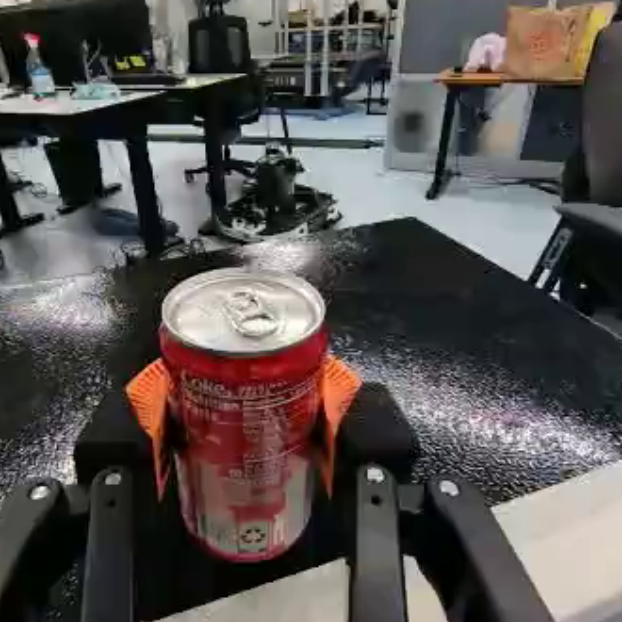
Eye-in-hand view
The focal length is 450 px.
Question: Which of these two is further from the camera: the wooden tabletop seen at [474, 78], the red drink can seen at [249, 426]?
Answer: It would be the wooden tabletop.

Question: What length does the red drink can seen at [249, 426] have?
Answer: About 11 cm.

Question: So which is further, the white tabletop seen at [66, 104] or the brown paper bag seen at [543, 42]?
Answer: The brown paper bag sits farther back.

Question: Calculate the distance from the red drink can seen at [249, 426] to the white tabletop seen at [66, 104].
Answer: roughly 174 cm

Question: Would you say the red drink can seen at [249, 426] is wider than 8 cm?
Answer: No.

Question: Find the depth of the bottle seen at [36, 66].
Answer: It's roughly 182 cm from the lens.

